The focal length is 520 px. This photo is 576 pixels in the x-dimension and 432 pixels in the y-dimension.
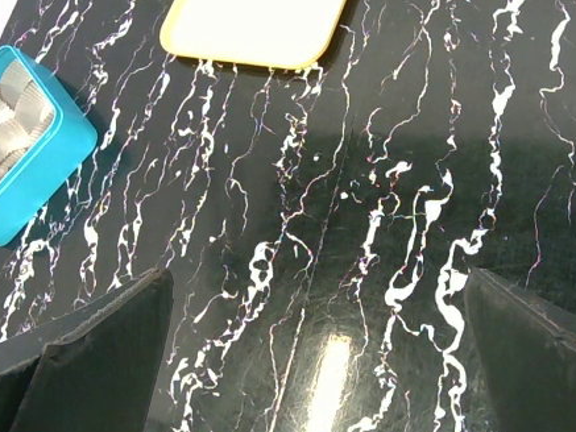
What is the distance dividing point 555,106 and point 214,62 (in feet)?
1.16

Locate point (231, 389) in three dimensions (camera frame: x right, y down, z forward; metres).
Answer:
(-0.048, 0.148, 0.444)

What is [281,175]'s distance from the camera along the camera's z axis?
48.9 cm

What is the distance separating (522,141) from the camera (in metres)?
0.40

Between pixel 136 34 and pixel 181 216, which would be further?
pixel 136 34

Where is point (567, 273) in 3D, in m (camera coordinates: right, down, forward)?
(0.201, 0.041, 0.357)

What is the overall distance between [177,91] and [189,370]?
30.3cm

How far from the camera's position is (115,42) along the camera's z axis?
0.66 metres

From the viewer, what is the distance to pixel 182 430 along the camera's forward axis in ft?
1.49

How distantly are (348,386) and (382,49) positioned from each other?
30.7 cm

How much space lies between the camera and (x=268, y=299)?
456mm

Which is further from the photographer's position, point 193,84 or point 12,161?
point 12,161

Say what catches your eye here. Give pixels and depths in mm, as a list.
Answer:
- teal compartmented plastic box (28,196): 603 mm

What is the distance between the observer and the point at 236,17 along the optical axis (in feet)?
1.90

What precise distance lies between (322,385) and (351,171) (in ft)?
0.60

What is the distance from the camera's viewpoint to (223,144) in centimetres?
53.3

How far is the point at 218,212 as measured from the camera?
50.8 cm

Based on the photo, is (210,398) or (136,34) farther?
(136,34)
